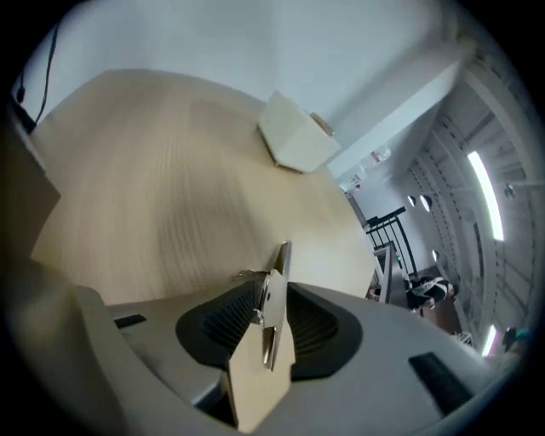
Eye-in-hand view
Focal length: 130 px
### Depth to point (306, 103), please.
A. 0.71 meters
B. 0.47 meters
A

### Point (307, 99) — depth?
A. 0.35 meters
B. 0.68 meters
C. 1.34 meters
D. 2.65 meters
B

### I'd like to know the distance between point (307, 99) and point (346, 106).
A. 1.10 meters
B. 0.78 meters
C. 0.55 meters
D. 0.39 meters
D

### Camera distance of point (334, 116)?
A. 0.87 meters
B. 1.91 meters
A

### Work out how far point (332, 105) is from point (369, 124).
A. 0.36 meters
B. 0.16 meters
A

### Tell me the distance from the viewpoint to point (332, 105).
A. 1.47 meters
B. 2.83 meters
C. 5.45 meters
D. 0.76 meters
D

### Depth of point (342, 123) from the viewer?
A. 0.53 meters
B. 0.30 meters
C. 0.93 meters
C

